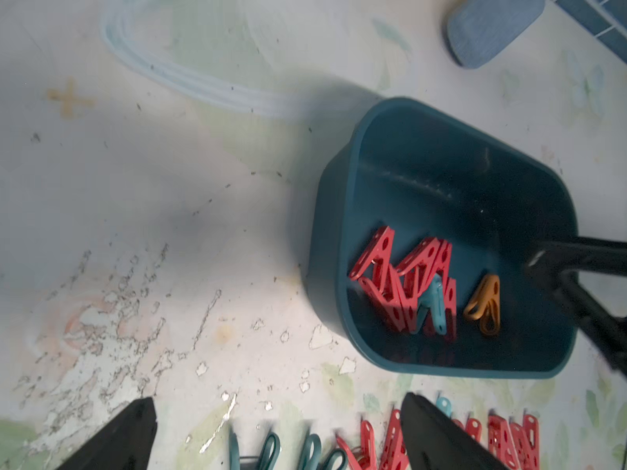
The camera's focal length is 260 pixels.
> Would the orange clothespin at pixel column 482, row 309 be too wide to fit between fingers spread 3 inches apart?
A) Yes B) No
B
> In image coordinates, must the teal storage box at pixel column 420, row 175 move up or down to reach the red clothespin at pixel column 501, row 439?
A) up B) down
B
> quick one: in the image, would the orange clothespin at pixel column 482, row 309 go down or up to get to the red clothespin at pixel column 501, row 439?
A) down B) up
A
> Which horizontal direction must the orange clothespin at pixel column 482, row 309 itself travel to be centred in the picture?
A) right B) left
B
